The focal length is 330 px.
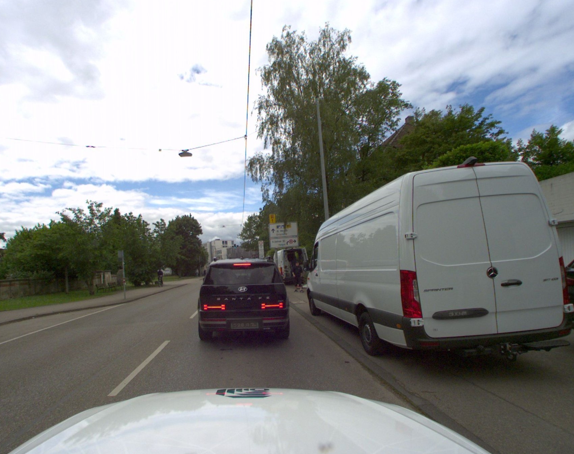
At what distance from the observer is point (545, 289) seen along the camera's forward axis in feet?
14.3

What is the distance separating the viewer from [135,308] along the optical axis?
1307cm

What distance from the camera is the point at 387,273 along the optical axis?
15.1ft

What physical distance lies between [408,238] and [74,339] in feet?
24.6

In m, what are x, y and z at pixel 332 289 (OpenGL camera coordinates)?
(0.95, -1.36, -7.25)

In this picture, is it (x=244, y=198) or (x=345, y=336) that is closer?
(x=345, y=336)

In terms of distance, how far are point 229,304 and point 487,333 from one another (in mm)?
3851

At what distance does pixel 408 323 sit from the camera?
407 cm

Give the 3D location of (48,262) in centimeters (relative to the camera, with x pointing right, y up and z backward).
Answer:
(-2056, -291, -2529)

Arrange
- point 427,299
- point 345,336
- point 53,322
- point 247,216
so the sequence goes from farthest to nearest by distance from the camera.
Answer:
point 247,216 → point 53,322 → point 345,336 → point 427,299

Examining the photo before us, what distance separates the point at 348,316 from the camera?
6359mm

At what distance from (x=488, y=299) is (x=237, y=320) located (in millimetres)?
3795

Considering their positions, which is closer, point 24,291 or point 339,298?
point 339,298

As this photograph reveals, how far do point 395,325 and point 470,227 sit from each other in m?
1.47

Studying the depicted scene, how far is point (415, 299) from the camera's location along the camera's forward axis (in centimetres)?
419

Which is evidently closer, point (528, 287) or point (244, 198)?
point (528, 287)

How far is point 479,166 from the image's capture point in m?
4.56

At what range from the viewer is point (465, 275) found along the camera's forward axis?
423 centimetres

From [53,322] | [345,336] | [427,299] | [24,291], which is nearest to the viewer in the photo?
[427,299]

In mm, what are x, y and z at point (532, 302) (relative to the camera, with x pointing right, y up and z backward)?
(2873, -912, -4306)

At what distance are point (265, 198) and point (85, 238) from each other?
1247cm

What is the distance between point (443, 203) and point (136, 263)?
31.1 metres

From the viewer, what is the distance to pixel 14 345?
6.60 m
